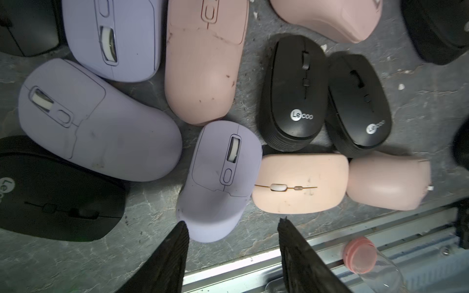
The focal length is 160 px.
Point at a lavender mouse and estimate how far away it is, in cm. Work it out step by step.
Pixel: (218, 183)
Endpoints: (188, 172), (251, 193)
Apparent span = √((251 - 188)² + (193 - 172)²) = 66 px
Real span ≈ 5.4 cm
Distance = focal length · real span / apparent span = 160 · 5.4 / 66 = 13.1 cm
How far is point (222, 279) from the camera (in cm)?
17.8
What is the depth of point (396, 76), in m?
0.19
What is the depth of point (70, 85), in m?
0.11
